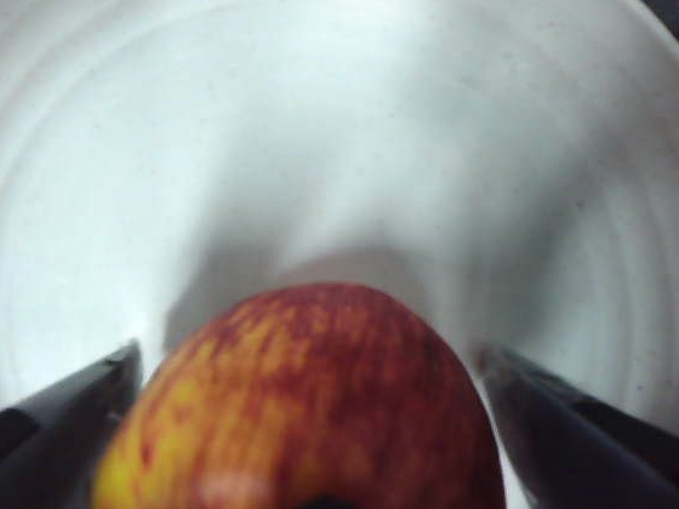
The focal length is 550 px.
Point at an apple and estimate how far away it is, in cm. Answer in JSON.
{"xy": [307, 412], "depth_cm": 7.8}
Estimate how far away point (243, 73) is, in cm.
12.3
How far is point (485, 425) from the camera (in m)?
0.093
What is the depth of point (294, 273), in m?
0.134
